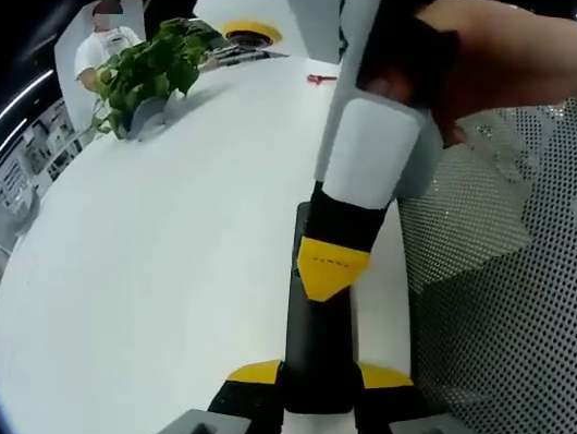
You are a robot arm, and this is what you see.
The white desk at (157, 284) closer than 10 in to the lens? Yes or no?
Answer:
Yes
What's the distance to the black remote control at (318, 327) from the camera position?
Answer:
The camera is 10.7 cm from the black remote control at (318, 327).
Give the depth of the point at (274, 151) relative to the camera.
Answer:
Roughly 28.8 cm from the viewpoint.
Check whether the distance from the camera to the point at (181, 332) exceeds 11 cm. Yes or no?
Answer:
Yes
